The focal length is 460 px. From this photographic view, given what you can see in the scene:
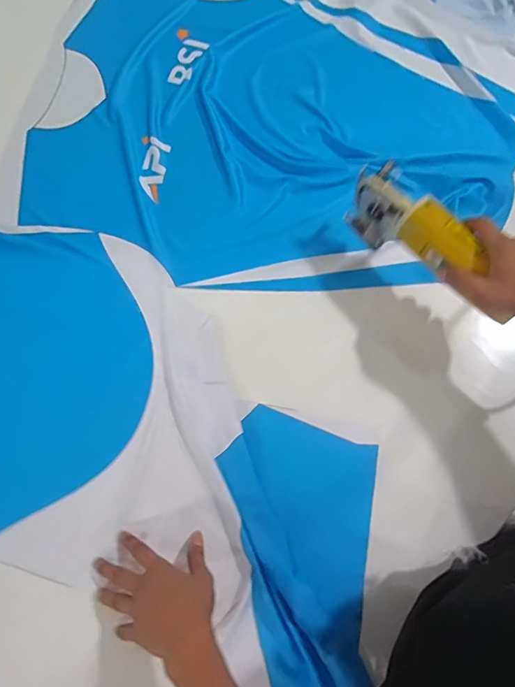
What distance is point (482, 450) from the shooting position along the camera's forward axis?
0.596 metres

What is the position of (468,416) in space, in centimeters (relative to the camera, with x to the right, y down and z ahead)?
(27.9, 9.7, 60.7)

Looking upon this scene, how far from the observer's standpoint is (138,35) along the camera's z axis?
77.8 centimetres

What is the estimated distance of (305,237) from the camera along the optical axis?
0.663 meters

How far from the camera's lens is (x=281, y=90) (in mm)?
746

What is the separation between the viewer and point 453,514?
57.9 centimetres

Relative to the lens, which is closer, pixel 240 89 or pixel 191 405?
pixel 191 405

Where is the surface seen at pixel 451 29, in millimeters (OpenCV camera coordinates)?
(321, -520, 761)

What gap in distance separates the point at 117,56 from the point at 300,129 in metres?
0.336

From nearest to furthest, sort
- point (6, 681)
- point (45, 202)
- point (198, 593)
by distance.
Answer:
point (198, 593), point (6, 681), point (45, 202)

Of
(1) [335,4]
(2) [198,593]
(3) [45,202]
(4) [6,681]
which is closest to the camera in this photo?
(2) [198,593]

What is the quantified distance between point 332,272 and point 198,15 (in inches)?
20.58

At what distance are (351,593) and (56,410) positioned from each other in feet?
1.446

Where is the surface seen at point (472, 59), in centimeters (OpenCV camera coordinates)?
(35.4, -46.5, 75.4)

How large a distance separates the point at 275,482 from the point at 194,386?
161mm

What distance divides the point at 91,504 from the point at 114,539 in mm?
53

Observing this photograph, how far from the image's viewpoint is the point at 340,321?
63.0 cm

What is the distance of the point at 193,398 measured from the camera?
60.4 cm

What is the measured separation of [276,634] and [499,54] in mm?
916

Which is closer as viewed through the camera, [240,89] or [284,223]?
[284,223]

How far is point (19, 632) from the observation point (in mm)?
543

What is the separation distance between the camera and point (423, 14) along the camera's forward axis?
77.3cm

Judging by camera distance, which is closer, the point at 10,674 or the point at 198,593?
the point at 198,593
